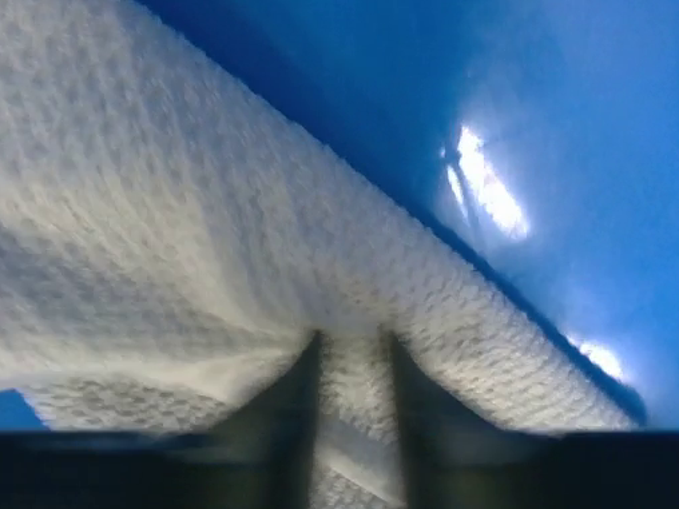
Say the depth of pixel (404, 178).
13.1 cm.
How far off is pixel (354, 311) from whoever took this picture?
13.8 cm.
From the camera, how far is pixel (297, 60)?
11.8 cm.
